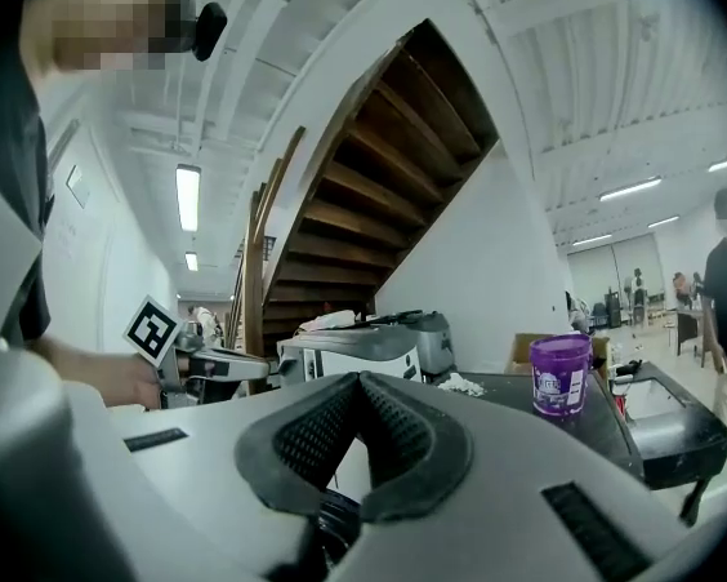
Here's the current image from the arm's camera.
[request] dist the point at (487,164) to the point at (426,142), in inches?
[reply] 28.6 inches
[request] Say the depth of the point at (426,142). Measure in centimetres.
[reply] 106.9 centimetres
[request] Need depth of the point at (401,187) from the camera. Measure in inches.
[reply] 53.8 inches
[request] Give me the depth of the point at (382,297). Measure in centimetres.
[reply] 213.8 centimetres
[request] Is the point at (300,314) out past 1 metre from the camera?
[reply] yes
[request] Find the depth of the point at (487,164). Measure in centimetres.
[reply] 133.6 centimetres
